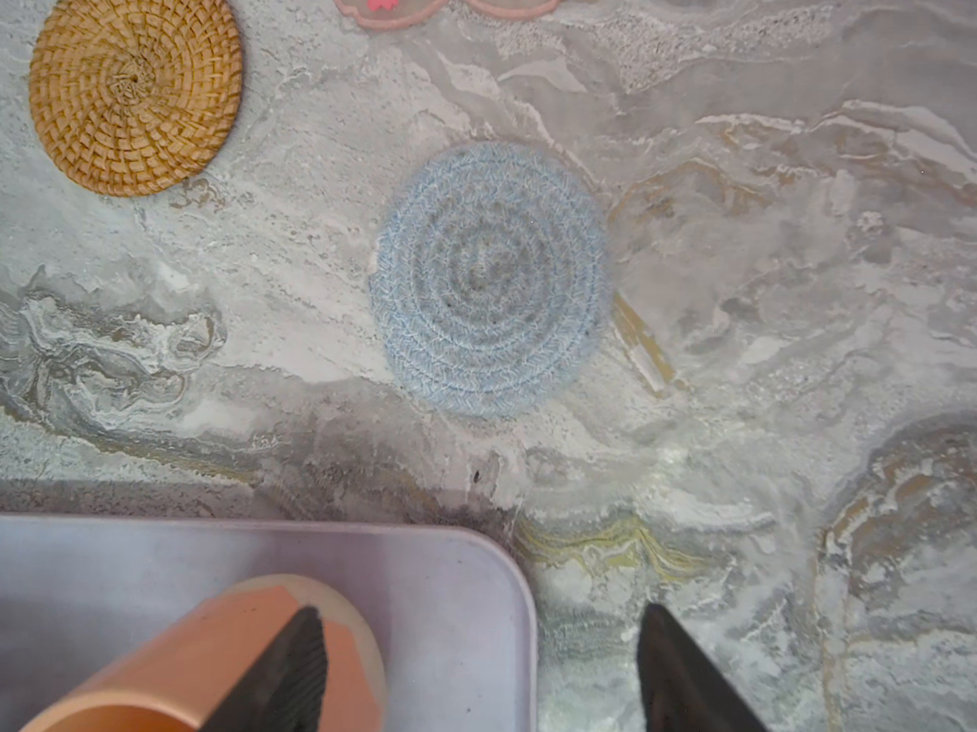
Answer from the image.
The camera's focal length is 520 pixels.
Question: Looking down the gripper's axis, how far ahead of the tips is the rattan at pixel (135, 66), in centimetres? Answer in JSON.
Answer: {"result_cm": 20.8}

Question: sideways move needed to align with the rattan at pixel (135, 66), in centimetres? Answer in JSON. Use signs: + is left.
Answer: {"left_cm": 16.1}

Question: According to the camera on the gripper, do we move up or down to point at the rattan at pixel (135, 66)? Answer in JSON.
Answer: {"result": "up"}

